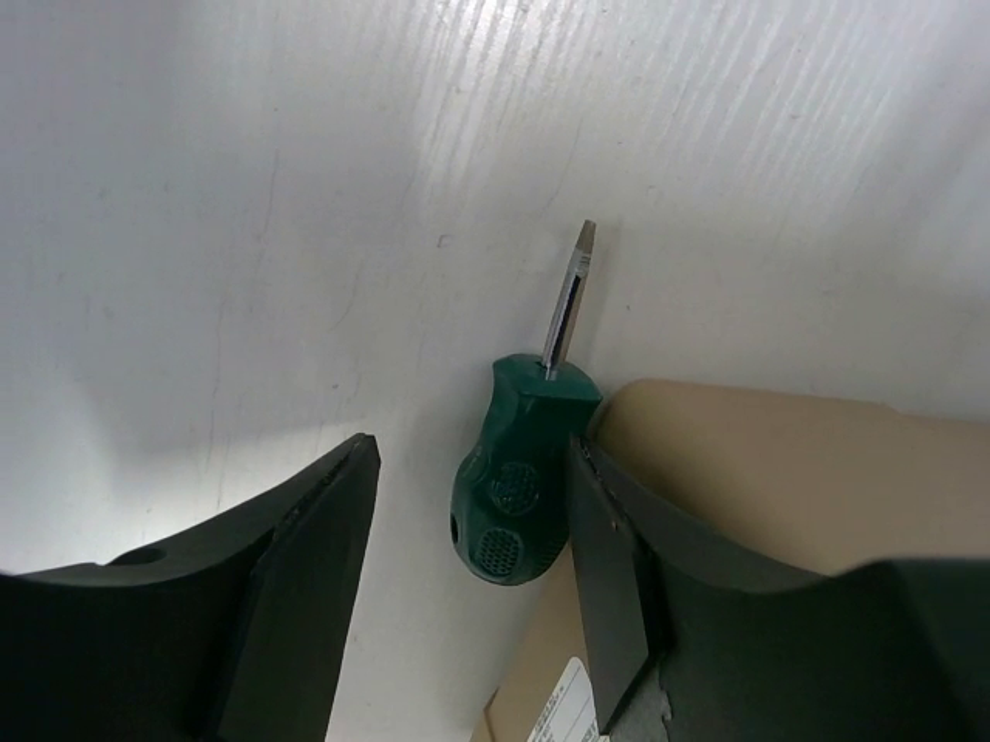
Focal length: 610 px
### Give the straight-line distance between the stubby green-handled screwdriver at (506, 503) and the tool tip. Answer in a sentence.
The distance from the fingertips to the stubby green-handled screwdriver at (506, 503) is 0.7 inches.

